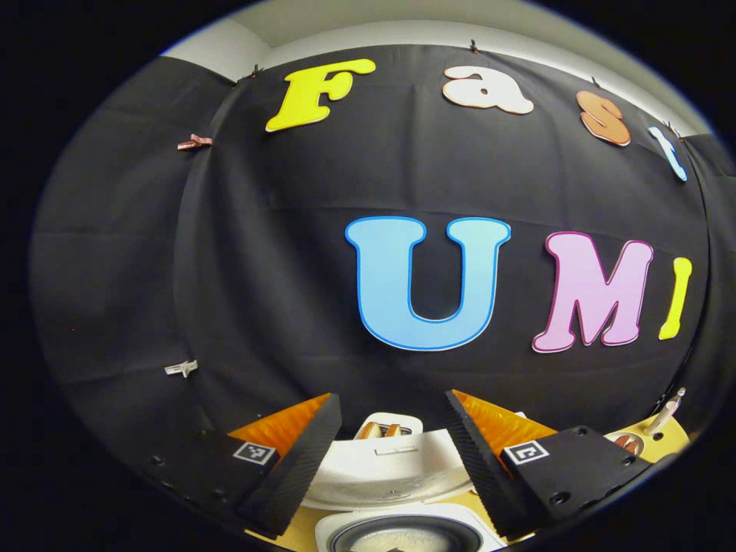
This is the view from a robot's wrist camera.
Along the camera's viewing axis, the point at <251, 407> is 20.8 in out.
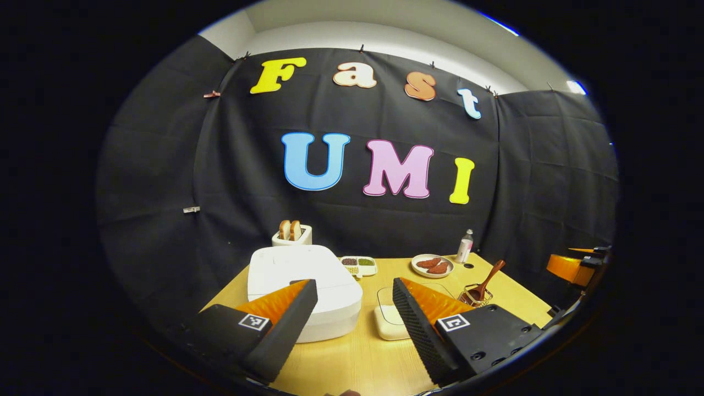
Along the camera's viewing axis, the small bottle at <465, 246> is 26.4 in out.
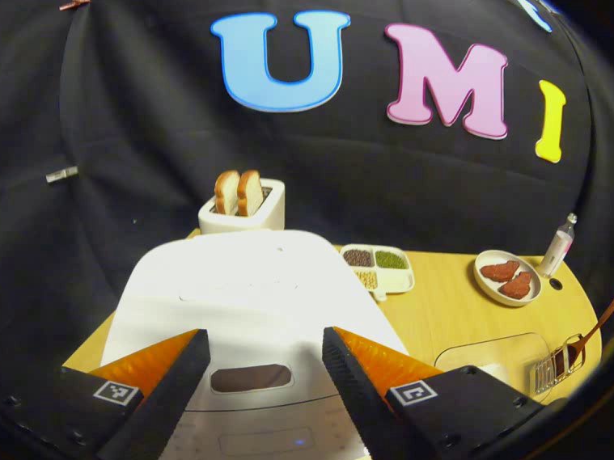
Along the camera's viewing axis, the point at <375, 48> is 16.3 in out.
